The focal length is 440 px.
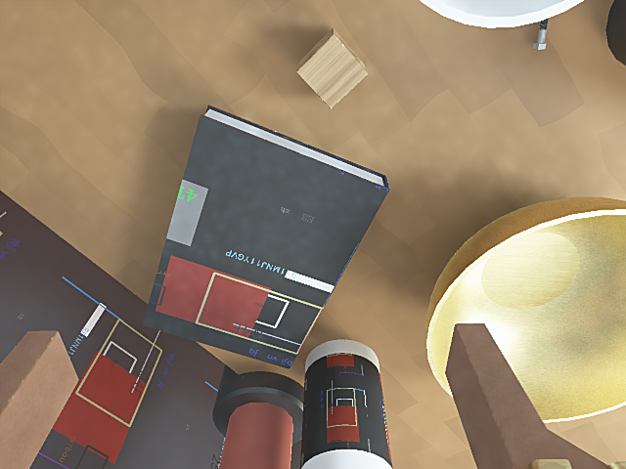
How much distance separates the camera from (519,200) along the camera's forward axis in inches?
11.65

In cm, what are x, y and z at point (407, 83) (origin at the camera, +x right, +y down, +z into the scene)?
(5.5, -8.9, 25.8)

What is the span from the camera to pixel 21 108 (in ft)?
0.89

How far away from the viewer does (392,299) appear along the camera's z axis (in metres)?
0.34

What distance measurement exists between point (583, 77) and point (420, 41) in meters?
0.10

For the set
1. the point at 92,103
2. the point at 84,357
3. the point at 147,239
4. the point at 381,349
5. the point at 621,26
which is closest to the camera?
the point at 621,26

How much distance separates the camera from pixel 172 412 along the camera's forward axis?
0.56 metres

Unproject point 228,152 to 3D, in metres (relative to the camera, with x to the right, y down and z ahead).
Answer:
(-0.050, -0.049, 0.261)

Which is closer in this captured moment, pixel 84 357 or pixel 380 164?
pixel 380 164

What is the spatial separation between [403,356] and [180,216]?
220 mm

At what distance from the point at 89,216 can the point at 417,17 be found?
0.25 m

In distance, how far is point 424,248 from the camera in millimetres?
318

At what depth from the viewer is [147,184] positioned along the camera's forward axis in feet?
0.97

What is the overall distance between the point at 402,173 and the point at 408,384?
0.679ft

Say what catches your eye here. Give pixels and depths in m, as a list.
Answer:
- bottle (343, 409): 0.309 m
- book (258, 238): 0.293 m
- bowl (544, 303): 0.337 m
- bolt (541, 36): 0.238 m
- block (332, 68): 0.229 m

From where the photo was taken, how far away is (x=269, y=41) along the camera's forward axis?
0.25 meters

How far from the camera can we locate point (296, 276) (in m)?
0.31

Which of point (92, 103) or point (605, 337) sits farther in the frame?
point (605, 337)
